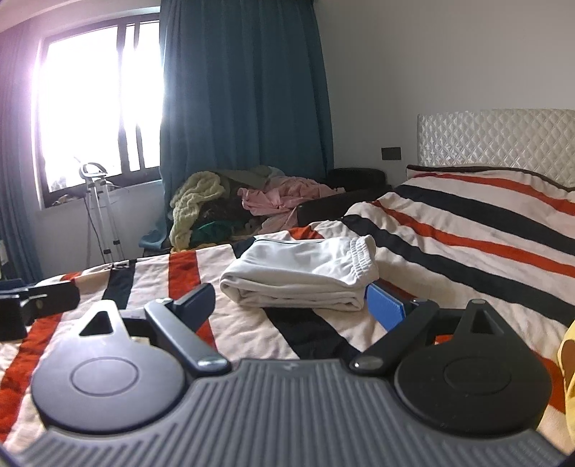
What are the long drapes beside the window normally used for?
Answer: They are normally used to block light and provide privacy.
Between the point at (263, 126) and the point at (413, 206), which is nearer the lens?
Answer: the point at (413, 206)
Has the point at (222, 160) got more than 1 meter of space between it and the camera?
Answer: yes
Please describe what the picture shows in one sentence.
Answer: Black gripper parts appear in the foreground before a folded white cloth item on striped bedding, with a pile of fabrics, a window and blue curtains behind it.
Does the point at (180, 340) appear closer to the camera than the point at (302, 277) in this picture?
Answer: yes
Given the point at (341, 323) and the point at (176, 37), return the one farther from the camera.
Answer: the point at (176, 37)
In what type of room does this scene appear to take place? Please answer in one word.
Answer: Bedroom
